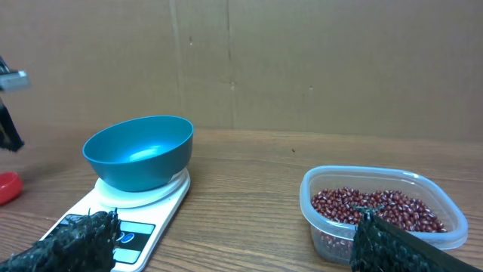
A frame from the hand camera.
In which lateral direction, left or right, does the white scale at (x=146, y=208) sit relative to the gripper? I'd say left.
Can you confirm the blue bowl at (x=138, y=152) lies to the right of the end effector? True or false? false
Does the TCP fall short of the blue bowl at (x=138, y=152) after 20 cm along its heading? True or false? true
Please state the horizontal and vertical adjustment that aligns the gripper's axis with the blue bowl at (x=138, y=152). Aligning the claw with the blue bowl at (x=138, y=152) in the end effector's frame takes 189 mm to the left and 145 mm down.
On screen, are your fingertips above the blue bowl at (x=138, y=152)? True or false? False.
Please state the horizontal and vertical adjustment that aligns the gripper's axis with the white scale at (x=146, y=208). It's 134 mm to the left and 169 mm down in the gripper's frame.
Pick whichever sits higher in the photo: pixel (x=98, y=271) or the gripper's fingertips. In the photo, the gripper's fingertips appear higher than pixel (x=98, y=271).
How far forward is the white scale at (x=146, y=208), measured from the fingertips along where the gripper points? About 202 mm.
